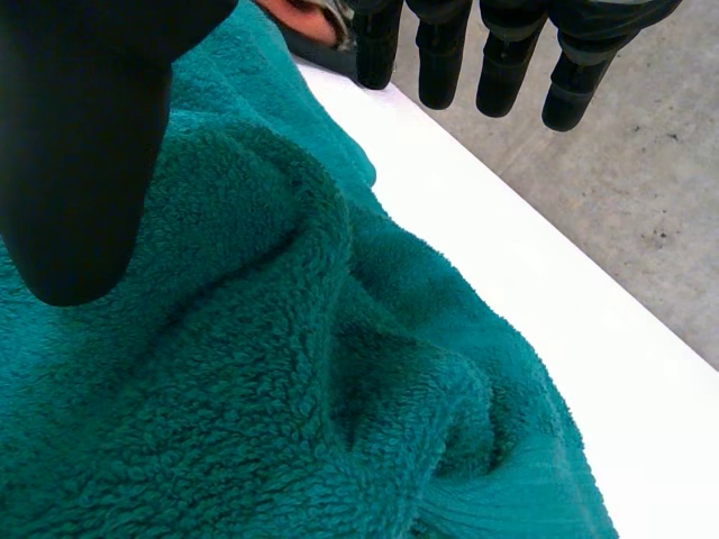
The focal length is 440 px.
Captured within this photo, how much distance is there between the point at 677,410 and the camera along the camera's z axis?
35.7 centimetres

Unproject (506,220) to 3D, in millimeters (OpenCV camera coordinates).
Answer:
(167, -50, 490)

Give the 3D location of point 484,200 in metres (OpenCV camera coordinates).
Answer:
(0.148, -0.075, 0.507)

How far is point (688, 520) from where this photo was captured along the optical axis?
0.808 ft

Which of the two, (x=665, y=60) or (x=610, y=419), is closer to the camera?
(x=610, y=419)

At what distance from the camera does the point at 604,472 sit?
238mm

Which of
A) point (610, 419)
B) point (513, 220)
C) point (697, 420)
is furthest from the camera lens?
point (513, 220)

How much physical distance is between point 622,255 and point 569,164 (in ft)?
0.454

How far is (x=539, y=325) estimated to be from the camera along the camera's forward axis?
331 millimetres

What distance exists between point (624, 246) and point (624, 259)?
1.8 centimetres

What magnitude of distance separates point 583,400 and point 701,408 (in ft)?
0.659

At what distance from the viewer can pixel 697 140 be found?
507 millimetres

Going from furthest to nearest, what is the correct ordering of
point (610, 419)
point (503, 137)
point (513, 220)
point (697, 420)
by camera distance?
point (503, 137)
point (513, 220)
point (697, 420)
point (610, 419)

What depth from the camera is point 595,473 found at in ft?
0.765

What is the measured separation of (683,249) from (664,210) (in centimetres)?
5.2

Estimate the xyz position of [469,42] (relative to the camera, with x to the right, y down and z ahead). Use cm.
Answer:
(16.7, -33.1, 65.0)

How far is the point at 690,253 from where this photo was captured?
525 millimetres

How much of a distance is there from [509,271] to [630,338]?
6.23 inches

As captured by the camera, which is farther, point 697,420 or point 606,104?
point 606,104

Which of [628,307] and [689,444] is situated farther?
[628,307]

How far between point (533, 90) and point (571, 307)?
351 mm

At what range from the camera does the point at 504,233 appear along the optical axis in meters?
0.456

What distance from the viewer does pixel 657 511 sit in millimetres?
237
